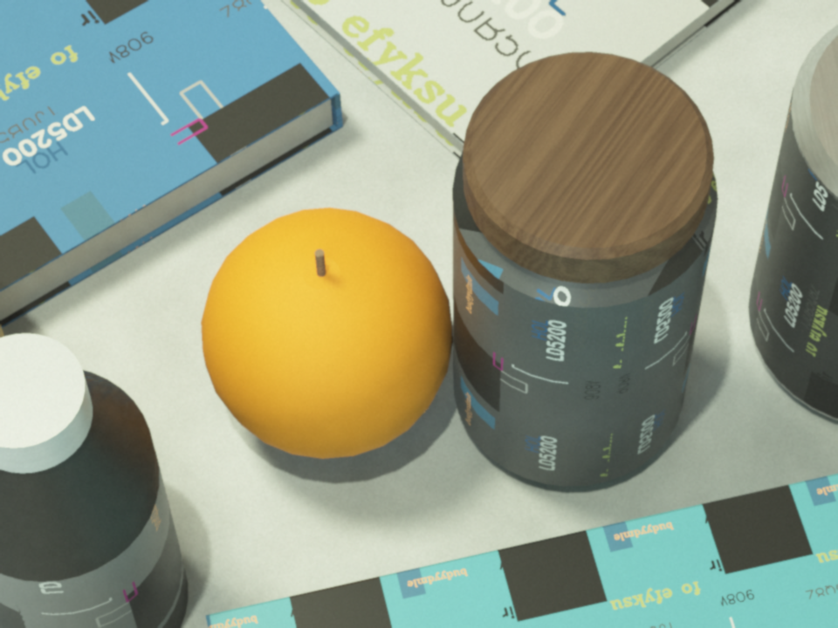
From the camera, how far is the jar at <579, 265>? No need to be exact.
~55 cm
Give me the range from the camera to point <300, 153>. No need to be exact.
~71 cm
Can you tell how far point <57, 270> is from the camera? No need to be exact.
~68 cm
Point <32, 139> — depth? No need to be exact.
~69 cm
In terms of distance to the camera, which is greater: point <741, 288> or point <52, 504>?
point <741, 288>
